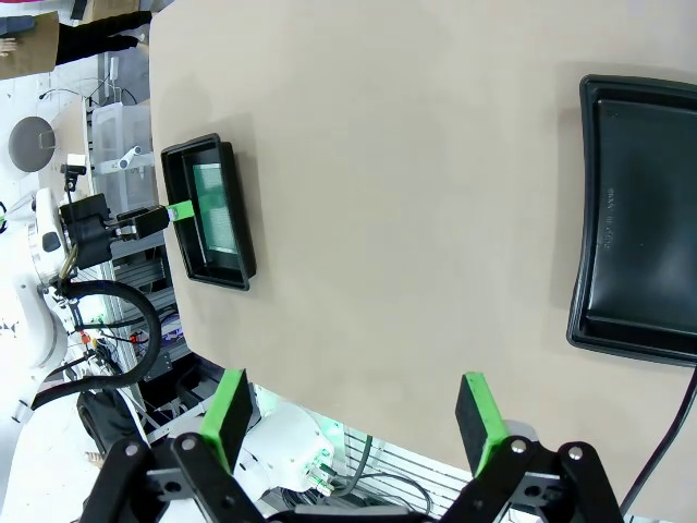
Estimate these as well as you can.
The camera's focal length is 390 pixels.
How far is the spot at <542, 404> to the shallow black plastic tray at <245, 240>, in cm? Return JSON.
Answer:
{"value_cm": 36.8}
Compute the norm of the vector from the spot at <610, 267> to the spot at <52, 320>. Use cm. Return JSON.
Answer:
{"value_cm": 59.8}
Is the spot at <115, 255> further back in the scene than the shallow black plastic tray at <245, 240>? Return JSON.
Answer:
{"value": true}
Say the depth of the spot at <610, 267>. Use cm. Return JSON.
Answer:
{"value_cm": 24.5}
Which sits in front relative to the camera, the spot at <52, 320> or the spot at <606, 384>? Return JSON.
Answer:
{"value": "spot at <606, 384>"}
depth from camera for the spot at <63, 70>
Use cm. Return JSON.
Answer:
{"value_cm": 210.5}
